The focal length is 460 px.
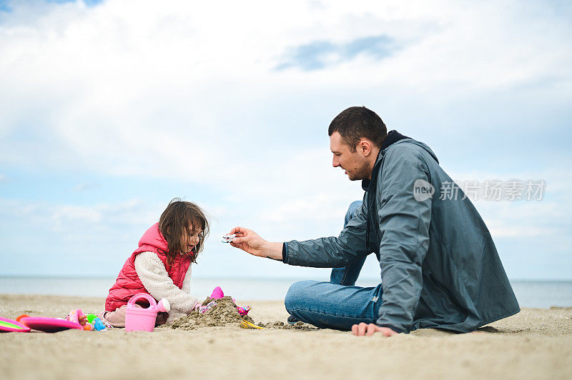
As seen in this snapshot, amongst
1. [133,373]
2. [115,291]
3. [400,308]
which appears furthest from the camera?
[115,291]

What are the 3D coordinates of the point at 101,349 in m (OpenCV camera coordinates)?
(-0.92, 0.80, 2.30)

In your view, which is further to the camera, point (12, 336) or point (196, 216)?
point (196, 216)

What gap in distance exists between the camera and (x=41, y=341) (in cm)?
255

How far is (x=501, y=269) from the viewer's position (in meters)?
3.15

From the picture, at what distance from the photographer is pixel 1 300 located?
9.70 meters

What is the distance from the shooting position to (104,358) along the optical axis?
6.81 feet

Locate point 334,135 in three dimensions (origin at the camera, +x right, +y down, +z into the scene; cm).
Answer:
(37, -41, 350)

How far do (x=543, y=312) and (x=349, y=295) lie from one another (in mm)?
5810

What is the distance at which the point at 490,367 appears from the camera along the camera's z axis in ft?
6.15

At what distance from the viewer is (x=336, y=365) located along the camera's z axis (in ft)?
6.33

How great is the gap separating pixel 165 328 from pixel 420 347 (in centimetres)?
248

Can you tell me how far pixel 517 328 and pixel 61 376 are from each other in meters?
3.79

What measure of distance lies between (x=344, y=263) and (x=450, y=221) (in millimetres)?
1186

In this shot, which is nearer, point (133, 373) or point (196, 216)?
point (133, 373)

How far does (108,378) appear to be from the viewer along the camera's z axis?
1754 mm

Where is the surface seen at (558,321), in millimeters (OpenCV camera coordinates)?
(3176, 1528, 5375)

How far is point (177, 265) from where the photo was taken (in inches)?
175

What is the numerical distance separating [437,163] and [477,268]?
760mm

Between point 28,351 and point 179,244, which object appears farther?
point 179,244

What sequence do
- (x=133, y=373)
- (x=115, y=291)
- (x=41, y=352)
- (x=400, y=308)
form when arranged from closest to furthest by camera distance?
(x=133, y=373), (x=41, y=352), (x=400, y=308), (x=115, y=291)

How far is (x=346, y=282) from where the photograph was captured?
13.4 feet

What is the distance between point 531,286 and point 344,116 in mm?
43966
